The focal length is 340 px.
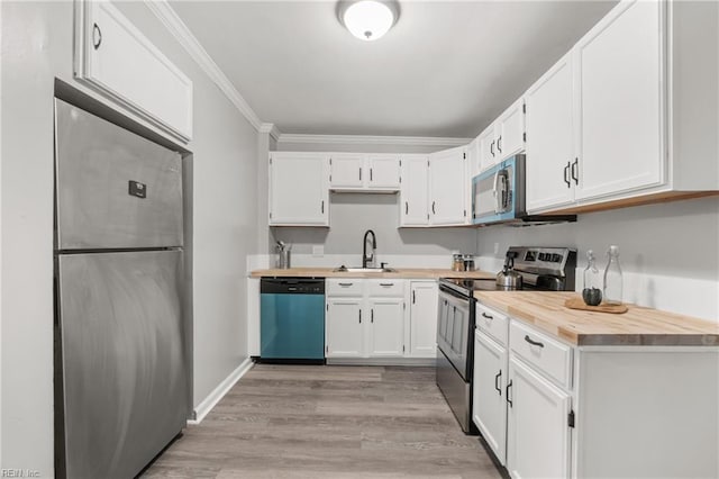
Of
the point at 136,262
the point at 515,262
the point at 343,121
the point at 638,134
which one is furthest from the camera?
the point at 343,121

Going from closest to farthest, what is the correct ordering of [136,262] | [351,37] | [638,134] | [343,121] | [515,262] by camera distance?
[638,134] → [136,262] → [351,37] → [515,262] → [343,121]

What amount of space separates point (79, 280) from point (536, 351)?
6.01ft

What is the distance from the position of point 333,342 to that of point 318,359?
224 mm

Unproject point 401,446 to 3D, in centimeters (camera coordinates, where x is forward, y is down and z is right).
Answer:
(201, 122, 25)

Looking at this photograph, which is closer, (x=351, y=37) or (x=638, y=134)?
(x=638, y=134)

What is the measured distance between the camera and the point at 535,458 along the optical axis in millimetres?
1391

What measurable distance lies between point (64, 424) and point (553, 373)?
180 cm

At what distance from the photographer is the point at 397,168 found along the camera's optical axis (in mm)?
3654

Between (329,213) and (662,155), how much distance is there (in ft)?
10.0

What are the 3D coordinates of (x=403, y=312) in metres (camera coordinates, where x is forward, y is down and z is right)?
(3.32, 0.70, 0.43)

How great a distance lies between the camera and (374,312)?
3.32 meters

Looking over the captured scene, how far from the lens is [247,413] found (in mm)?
2373

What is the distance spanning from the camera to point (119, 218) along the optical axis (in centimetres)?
154

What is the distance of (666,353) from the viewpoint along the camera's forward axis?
1145 mm

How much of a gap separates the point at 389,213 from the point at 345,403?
2.16m

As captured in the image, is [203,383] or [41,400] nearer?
[41,400]

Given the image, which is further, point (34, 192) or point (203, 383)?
point (203, 383)

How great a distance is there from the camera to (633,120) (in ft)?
4.24

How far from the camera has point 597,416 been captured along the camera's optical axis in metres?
1.16

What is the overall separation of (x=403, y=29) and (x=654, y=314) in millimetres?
1880

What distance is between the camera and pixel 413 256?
402cm

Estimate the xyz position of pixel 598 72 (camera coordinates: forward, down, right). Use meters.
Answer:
(1.47, -0.72, 1.03)
